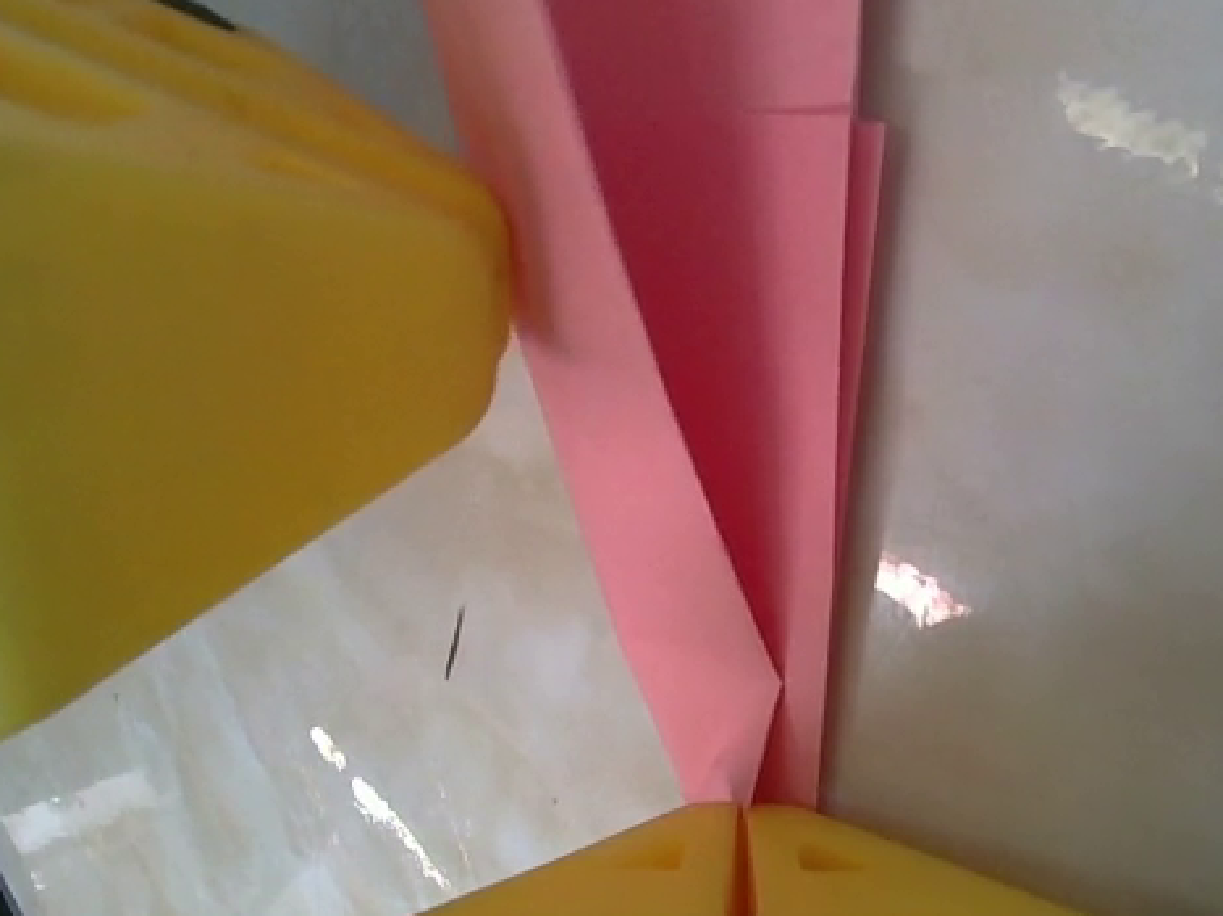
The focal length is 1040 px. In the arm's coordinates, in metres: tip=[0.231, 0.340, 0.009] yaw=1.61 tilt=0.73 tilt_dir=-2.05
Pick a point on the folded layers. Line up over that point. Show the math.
Folded layers: at (720, 137)
Where the gripper would land: (754, 850)
Error right in the image ~ 0.002 m
Error up in the image ~ 0.061 m
Image right, in the arm's axes = (cos(yaw), sin(yaw)) = (cos(1.61), sin(1.61)) = (-0.039, 0.999)
Image up, in the arm's axes = (-sin(yaw), cos(yaw)) = (-0.999, -0.039)
Move = error right * image right + error up * image up = 0.002 * (-0.039, 0.999) + 0.061 * (-0.999, -0.039) = (-0.061, 0.000) m
Target = tip + move = (0.231, 0.340) + (-0.061, 0.000) = (0.170, 0.340) m
Distance to move = sqrt((-0.061)**2 + 0.000**2) = 0.061 m
Lined up before the move (within 0.02 m)? 0.061 >= 0.02, so no
